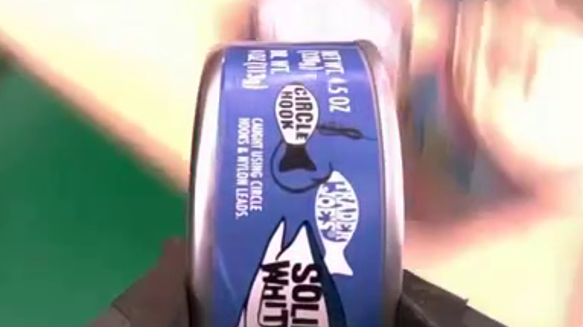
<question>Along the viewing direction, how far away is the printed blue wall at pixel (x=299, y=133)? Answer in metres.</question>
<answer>0.084m.</answer>
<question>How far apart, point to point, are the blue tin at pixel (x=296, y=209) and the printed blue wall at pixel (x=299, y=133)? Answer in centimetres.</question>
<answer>1.3cm.</answer>
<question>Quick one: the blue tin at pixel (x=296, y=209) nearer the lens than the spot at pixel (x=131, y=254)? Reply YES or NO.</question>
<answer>YES.</answer>
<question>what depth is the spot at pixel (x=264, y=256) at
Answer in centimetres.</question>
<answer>7.9cm.</answer>
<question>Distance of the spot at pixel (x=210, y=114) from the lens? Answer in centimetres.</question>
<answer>8.6cm.</answer>
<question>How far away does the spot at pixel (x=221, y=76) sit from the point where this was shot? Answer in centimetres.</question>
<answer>9.0cm.</answer>
